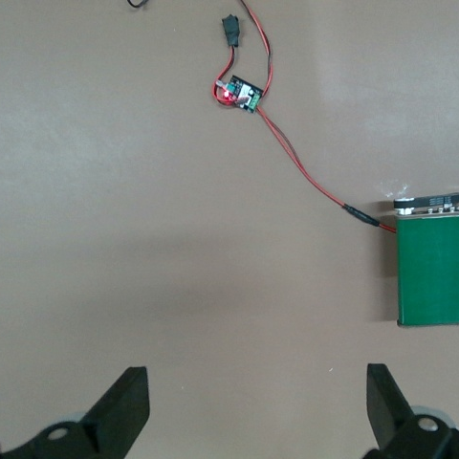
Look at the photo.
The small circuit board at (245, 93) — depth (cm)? 51.9
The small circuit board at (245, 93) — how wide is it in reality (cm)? 3.4
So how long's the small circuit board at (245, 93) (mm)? 51
